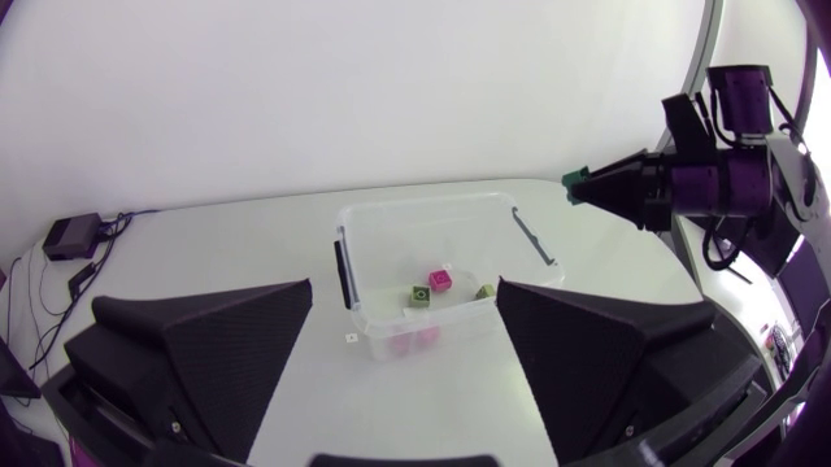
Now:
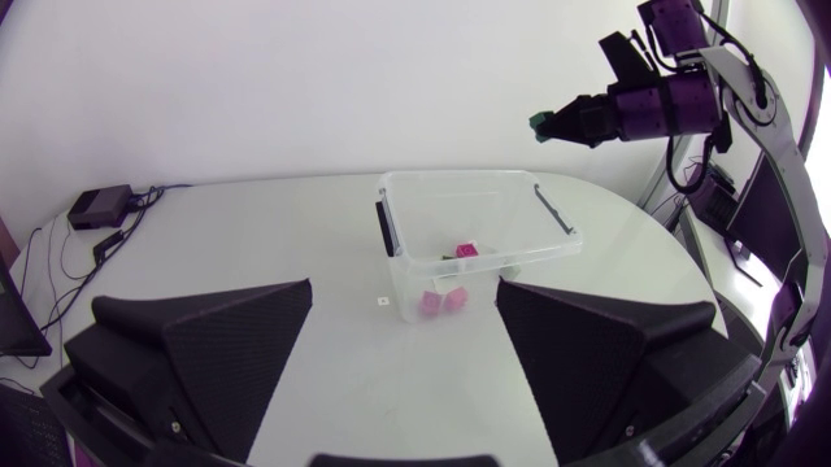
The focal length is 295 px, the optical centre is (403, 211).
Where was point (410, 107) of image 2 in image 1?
[378, 118]
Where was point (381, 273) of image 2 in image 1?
hidden
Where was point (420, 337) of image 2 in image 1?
[391, 375]
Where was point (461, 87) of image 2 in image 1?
[433, 95]
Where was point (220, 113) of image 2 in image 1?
[179, 136]
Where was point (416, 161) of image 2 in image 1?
[387, 175]
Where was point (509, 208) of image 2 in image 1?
[485, 231]
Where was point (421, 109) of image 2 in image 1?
[390, 121]
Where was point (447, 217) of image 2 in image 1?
[417, 245]
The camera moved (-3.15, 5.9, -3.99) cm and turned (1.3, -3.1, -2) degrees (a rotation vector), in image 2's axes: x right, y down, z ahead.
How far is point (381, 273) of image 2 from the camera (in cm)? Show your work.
Same point in image 1: hidden, so can't triangulate
Estimated depth ≈ 52.2 cm
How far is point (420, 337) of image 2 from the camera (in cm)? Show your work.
Same point in image 1: (391, 375)
Lens distortion: too large to triangulate
Estimated depth ≈ 43.1 cm
